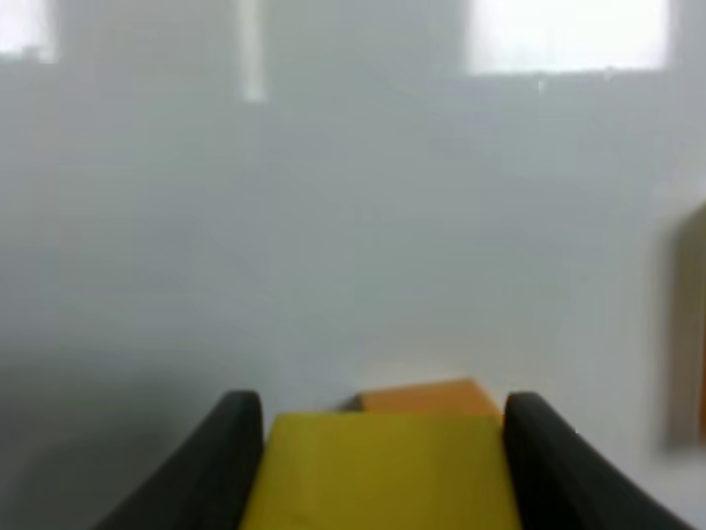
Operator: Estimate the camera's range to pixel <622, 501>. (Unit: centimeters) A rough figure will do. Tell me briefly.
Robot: Close to 8 centimeters.
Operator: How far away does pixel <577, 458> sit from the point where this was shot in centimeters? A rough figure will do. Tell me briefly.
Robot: Estimated at 9 centimeters.
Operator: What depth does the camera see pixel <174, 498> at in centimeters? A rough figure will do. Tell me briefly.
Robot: Roughly 9 centimeters from the viewpoint.
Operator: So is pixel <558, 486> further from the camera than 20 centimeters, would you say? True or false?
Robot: false
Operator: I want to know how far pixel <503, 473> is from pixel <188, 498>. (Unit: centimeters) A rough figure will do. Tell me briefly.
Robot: About 5 centimeters, straight-line.
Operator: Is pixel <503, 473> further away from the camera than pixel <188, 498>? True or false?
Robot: true
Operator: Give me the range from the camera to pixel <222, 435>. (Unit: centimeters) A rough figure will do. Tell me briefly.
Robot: Close to 10 centimeters.
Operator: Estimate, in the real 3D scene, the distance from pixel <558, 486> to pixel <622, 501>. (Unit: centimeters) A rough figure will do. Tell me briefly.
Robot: Best guess: 1 centimeter.
